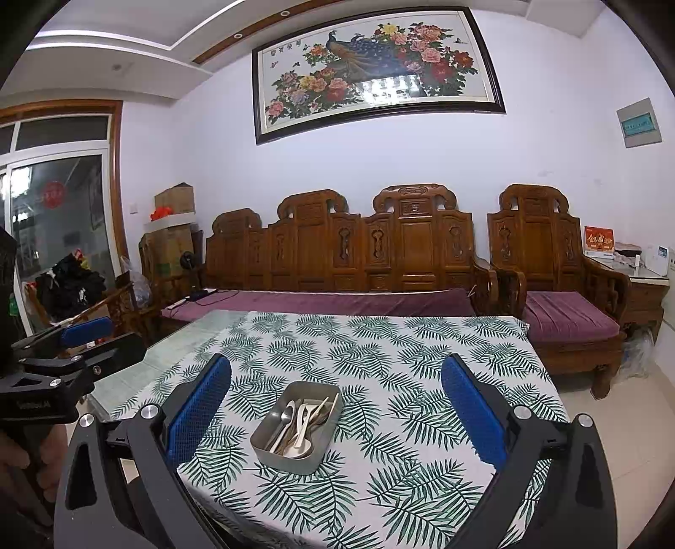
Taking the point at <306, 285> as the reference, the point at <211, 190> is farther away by 0.9 ft.
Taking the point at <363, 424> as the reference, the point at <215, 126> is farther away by 4.5 ft.
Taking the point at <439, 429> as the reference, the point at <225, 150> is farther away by 4.8 ft.
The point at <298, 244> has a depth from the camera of 5.9 ft.
